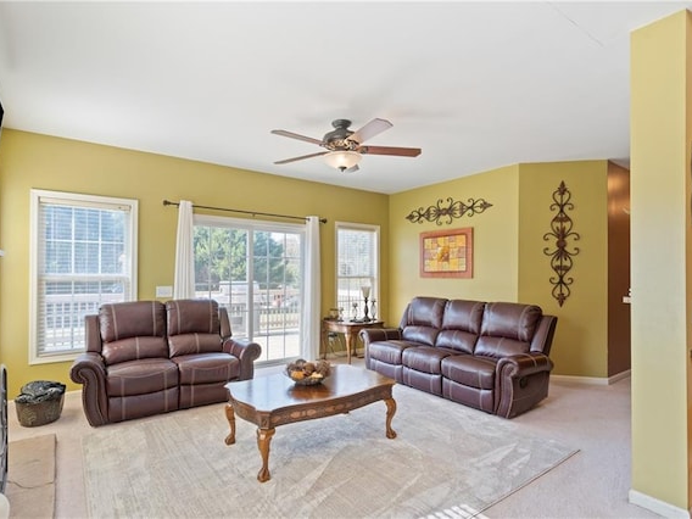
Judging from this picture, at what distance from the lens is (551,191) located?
5.19 m

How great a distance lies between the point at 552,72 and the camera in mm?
2868

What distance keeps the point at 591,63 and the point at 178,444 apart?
403 cm

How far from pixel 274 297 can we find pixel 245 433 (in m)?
2.69

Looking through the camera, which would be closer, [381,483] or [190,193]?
[381,483]

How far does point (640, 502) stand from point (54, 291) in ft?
17.1

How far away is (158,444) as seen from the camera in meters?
3.11

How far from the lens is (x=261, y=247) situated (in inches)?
226

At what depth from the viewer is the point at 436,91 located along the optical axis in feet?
10.4

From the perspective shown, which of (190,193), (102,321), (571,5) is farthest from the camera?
(190,193)

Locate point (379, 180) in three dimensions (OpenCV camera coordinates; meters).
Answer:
(0.50, -1.19, 6.16)

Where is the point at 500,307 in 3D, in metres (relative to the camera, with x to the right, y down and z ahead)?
(1.74, 0.55, 4.66)

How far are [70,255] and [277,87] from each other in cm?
302

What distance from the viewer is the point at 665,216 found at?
7.52ft

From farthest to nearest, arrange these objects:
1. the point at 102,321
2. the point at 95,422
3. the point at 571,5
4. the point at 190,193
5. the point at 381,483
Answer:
the point at 190,193 > the point at 102,321 > the point at 95,422 > the point at 381,483 > the point at 571,5

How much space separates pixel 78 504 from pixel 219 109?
299 cm

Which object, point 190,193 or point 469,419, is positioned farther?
point 190,193

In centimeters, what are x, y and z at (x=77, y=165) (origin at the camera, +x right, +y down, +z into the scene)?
(-289, -102, 430)

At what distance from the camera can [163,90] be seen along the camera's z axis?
3.12 meters

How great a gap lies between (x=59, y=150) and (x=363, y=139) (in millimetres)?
3311

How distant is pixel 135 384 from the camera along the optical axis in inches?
140

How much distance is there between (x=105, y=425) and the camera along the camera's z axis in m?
3.43
